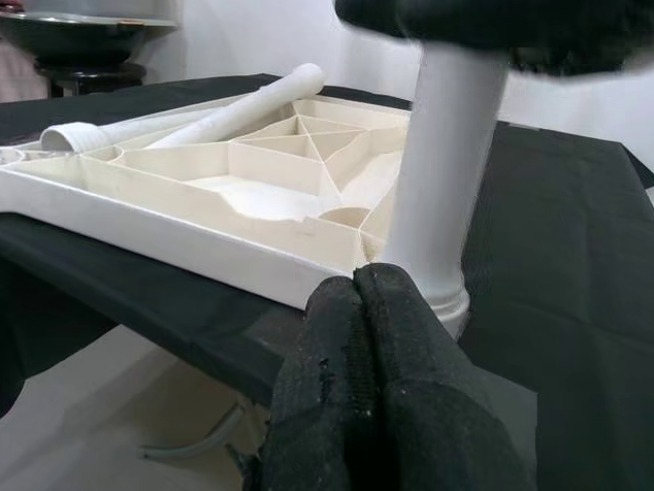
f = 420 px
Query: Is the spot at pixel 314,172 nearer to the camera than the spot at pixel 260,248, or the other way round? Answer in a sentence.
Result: Comparing the spot at pixel 260,248 and the spot at pixel 314,172, the smaller distance from the camera belongs to the spot at pixel 260,248.
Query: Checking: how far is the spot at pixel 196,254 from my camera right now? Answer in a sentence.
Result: The depth at the spot at pixel 196,254 is 24.2 centimeters.
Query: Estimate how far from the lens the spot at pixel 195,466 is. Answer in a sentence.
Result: Along the camera's viewing axis, the spot at pixel 195,466 is 80.3 centimeters out.
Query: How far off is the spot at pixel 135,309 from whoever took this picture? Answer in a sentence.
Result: Relative to the camera, the spot at pixel 135,309 sits at a depth of 22.3 centimeters.
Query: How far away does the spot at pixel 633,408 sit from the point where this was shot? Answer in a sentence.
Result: In this image, the depth of the spot at pixel 633,408 is roughly 19.2 centimeters.
